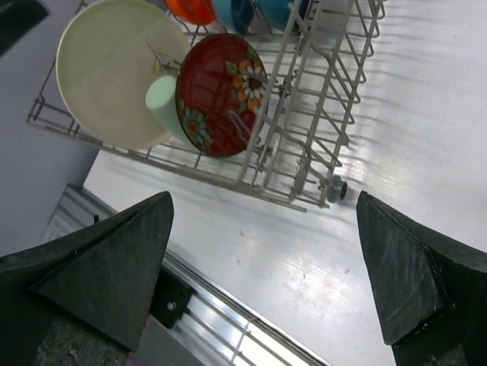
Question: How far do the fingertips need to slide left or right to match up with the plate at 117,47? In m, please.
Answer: Close to 0.216 m left.

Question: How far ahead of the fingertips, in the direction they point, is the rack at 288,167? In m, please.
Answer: Roughly 0.231 m ahead of the tips.

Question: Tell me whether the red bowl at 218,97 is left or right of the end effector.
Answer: The answer is left.

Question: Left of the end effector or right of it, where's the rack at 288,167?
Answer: Right!

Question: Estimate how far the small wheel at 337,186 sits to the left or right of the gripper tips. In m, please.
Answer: Probably 0.083 m right.

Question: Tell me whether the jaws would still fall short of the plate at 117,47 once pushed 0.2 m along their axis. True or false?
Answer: true

